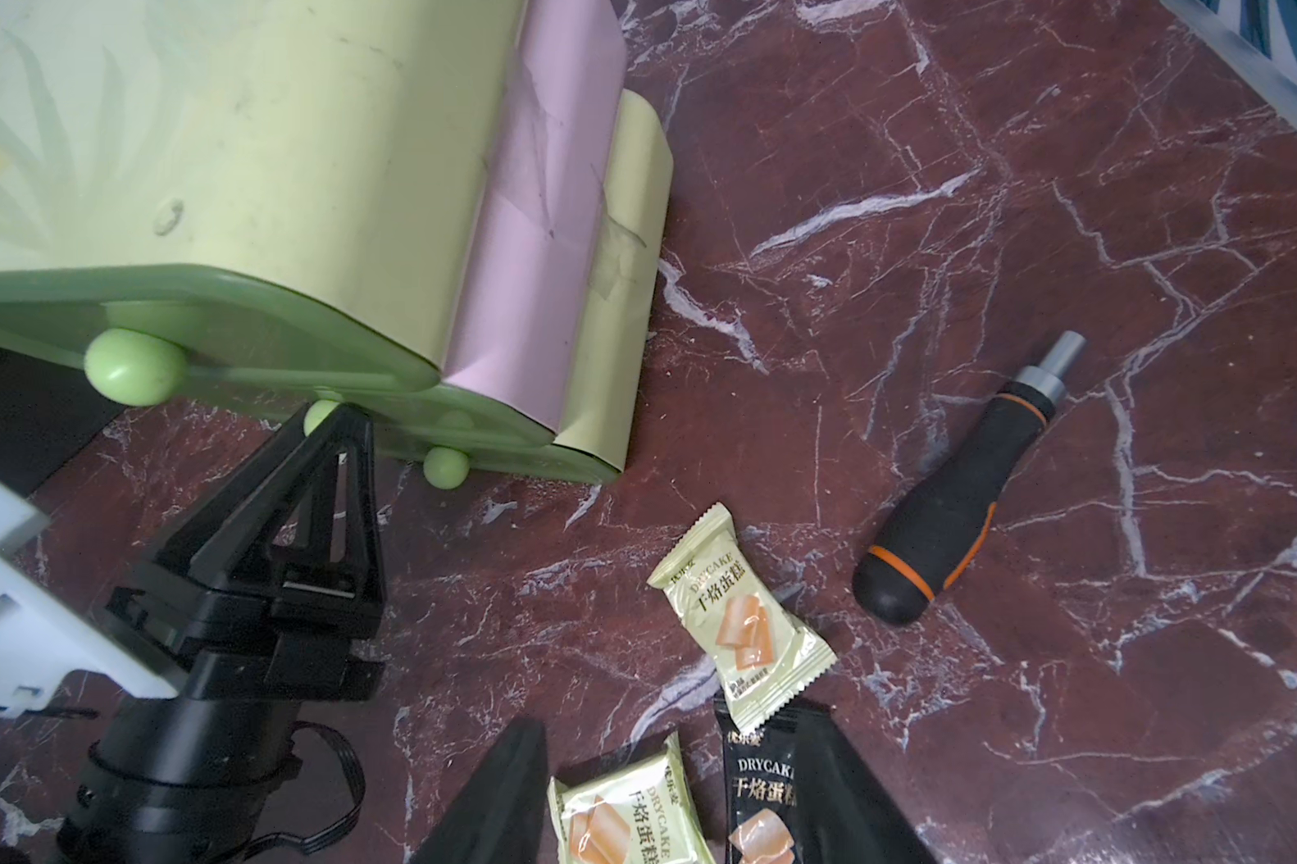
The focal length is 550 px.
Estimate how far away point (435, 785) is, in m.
0.310
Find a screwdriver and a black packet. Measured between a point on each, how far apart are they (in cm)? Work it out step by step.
Screwdriver: pixel (922, 551), depth ≈ 23.6 cm
Black packet: pixel (758, 756), depth ≈ 25.2 cm
Offset across the image ≈ 11.3 cm
Depth offset = 25.2 − 23.6 = 1.6 cm
Distance = √(offset across the image² + depth offset²) = √(11.3² + 1.6²) = 11.4 cm
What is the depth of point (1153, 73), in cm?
29.4
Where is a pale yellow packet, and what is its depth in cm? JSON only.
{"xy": [770, 653], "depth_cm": 25.7}
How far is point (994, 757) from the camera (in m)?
0.237
